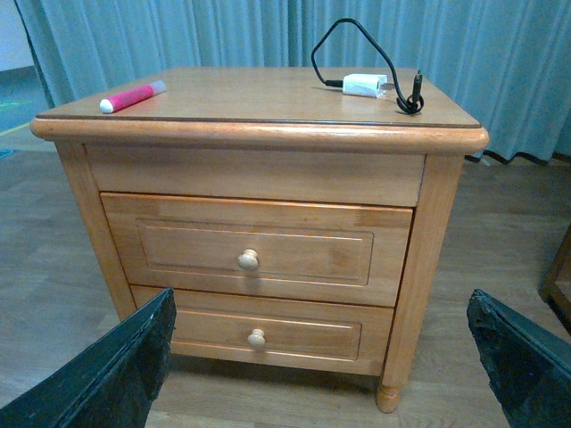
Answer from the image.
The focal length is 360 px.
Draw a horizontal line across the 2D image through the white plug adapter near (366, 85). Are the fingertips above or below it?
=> Below.
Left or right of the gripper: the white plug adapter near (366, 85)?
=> Right.
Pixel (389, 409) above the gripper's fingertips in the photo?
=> No.
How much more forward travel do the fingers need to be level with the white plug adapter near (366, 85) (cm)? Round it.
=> 39 cm.
